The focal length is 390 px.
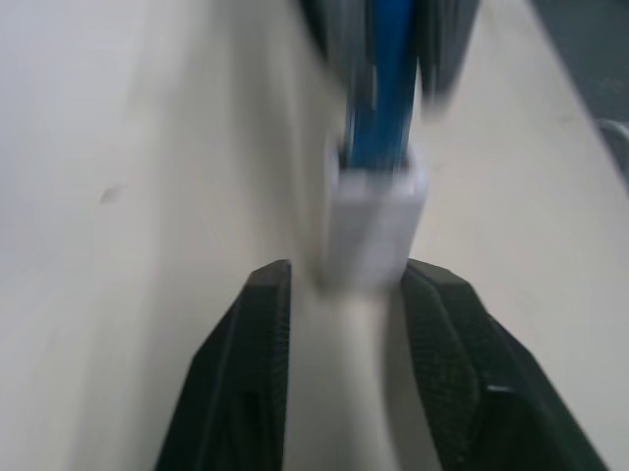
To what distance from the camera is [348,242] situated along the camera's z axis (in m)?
0.09

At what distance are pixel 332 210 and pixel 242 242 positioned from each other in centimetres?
3.5

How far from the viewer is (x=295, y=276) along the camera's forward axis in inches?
3.96

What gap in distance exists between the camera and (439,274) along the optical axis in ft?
0.28

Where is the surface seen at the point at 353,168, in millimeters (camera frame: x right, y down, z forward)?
(8, -14, 78)

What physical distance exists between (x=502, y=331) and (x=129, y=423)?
0.265ft

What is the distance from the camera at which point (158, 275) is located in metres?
0.10

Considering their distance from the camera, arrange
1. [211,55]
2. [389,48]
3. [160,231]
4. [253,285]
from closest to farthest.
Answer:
[389,48] < [253,285] < [160,231] < [211,55]

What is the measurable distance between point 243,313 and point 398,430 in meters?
0.04

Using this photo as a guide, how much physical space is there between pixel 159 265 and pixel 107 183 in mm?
36

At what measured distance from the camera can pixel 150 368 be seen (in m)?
0.09

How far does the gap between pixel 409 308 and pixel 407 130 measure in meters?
0.04

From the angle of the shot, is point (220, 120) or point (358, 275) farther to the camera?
point (220, 120)

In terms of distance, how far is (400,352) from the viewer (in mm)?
91

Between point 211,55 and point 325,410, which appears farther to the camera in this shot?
point 211,55

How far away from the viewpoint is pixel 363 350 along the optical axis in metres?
0.09

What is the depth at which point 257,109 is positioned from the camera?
0.14m

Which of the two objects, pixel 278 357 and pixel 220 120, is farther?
pixel 220 120

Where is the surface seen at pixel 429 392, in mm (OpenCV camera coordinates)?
(25, 33, 82)

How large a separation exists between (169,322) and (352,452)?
0.174 feet

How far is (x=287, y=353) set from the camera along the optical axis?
0.09m

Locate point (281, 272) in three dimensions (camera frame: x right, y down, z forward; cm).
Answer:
(-0.7, 0.8, 8.9)

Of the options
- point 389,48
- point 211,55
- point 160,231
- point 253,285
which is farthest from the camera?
point 211,55
